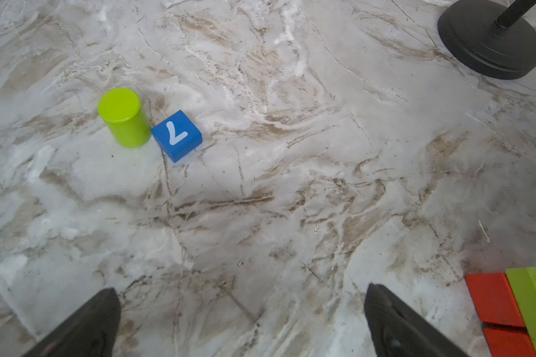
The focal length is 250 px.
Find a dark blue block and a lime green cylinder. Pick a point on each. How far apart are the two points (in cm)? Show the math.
Dark blue block: pixel (178, 135), depth ~ 20.4 cm
Lime green cylinder: pixel (121, 111), depth ~ 18.1 cm
Gap across the image ~ 3.8 cm
Depth gap = 20.4 - 18.1 = 2.3 cm
Straight-line distance = sqrt(gap across the image**2 + depth gap**2) = sqrt(3.8**2 + 2.3**2) = 4.4 cm
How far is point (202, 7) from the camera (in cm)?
28.8
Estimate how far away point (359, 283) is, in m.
0.184
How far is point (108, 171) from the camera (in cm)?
20.2
